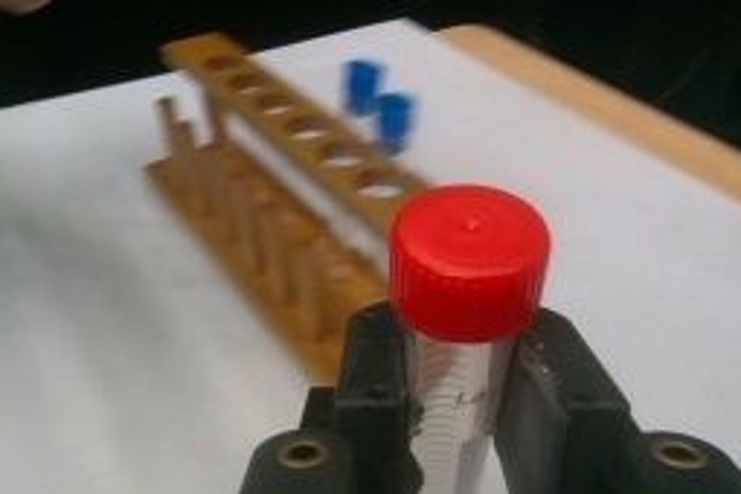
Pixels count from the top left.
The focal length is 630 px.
| the cap seen at 472,236 breadth | 1.6 centimetres. |
| the cap seen at 472,236 range from camera | 6.7 centimetres. |
